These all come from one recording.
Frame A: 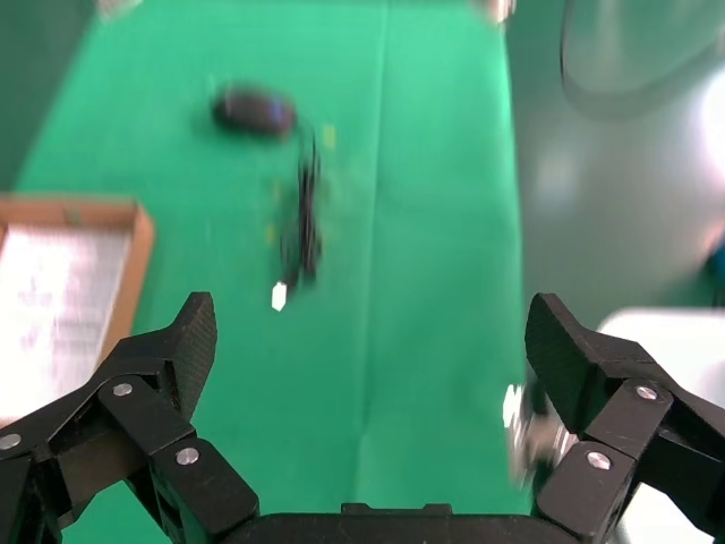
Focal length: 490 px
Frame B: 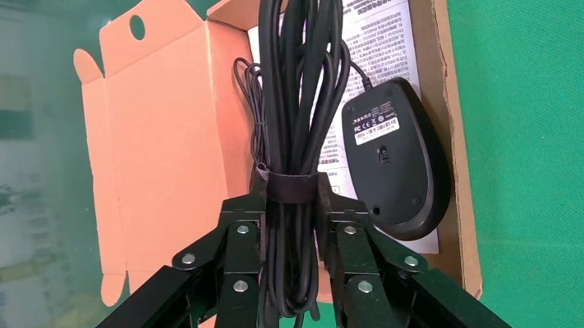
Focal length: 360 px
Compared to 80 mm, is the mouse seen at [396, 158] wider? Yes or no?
No.
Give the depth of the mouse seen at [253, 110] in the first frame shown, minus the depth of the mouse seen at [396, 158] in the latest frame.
285 mm.
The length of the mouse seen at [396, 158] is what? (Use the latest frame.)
Around 101 mm.
